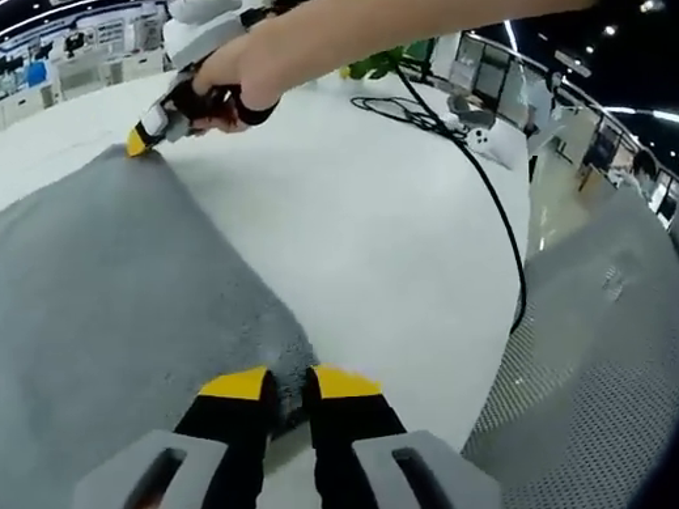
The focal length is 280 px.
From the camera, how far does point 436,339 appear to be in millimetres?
181

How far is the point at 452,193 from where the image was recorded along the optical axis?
1.149 ft

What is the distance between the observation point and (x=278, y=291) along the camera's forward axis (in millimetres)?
180

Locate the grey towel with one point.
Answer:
(90,318)

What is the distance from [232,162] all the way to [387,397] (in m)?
0.277

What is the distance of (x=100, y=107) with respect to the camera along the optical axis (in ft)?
1.301

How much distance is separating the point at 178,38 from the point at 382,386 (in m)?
0.296

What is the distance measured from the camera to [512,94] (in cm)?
476.6

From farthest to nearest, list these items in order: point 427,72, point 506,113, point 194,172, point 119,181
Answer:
point 506,113, point 427,72, point 194,172, point 119,181

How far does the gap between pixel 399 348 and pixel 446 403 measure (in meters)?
0.050

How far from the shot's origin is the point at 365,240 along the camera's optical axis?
9.37 inches

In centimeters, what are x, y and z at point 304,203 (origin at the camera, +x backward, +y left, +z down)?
(-25.6, 3.3, -4.8)

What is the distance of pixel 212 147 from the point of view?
1.002ft

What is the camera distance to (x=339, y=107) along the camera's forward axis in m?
0.537

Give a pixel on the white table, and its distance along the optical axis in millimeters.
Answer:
(391, 227), 261 millimeters

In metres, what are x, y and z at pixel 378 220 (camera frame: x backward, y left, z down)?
(-0.263, -0.038, -0.032)

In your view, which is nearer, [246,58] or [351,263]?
[246,58]

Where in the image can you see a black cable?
(492, 191)

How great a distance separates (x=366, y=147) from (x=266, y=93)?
252mm

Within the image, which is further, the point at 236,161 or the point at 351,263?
the point at 236,161
